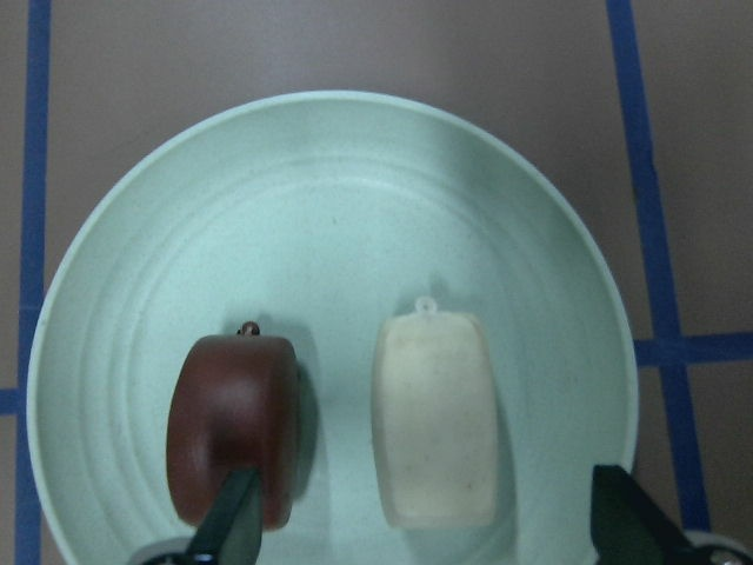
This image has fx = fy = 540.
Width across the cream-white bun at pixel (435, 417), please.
about 1.4 inches
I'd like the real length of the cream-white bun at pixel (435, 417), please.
about 3.1 inches
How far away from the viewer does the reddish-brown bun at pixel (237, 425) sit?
about 6.4 inches
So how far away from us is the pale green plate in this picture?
about 8.2 inches
